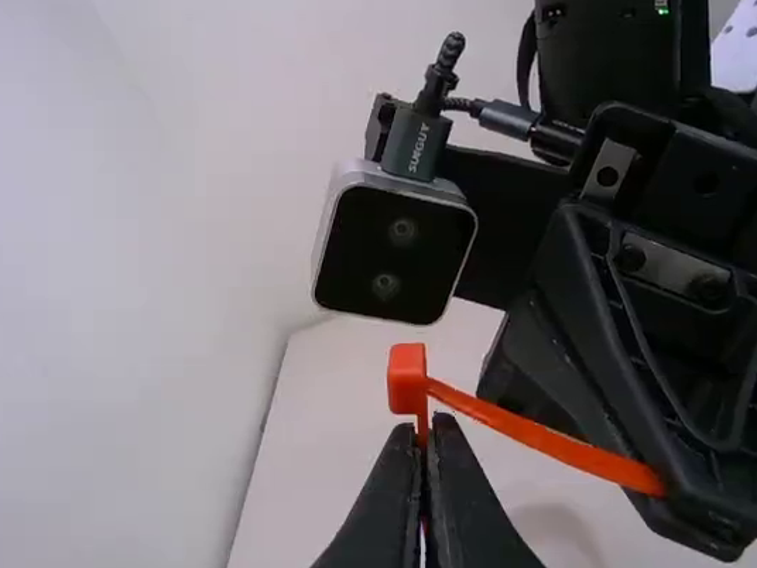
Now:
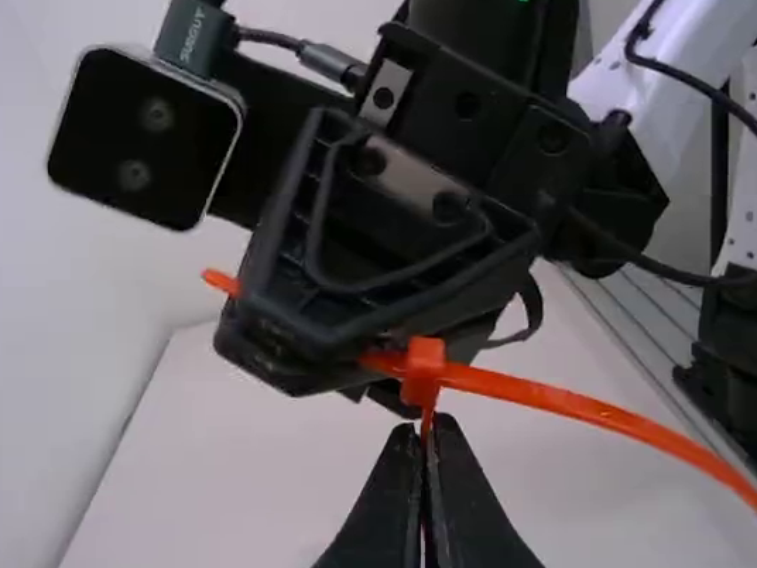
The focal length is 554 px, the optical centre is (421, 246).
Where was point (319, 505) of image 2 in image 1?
hidden
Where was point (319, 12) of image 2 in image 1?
[393, 13]
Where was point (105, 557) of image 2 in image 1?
[269, 543]
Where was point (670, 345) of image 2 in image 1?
out of view
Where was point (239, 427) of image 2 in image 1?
[367, 419]
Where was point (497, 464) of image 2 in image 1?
hidden
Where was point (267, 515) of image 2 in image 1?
hidden
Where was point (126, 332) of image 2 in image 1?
[250, 340]
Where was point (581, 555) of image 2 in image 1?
hidden
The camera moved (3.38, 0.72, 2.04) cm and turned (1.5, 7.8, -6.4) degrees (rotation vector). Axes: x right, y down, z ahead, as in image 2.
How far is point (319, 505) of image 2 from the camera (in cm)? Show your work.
In image 1: hidden, so can't triangulate
Estimated depth ≈ 57.2 cm
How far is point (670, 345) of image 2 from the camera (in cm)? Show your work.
In image 1: out of view, so can't triangulate
Estimated depth ≈ 63.3 cm
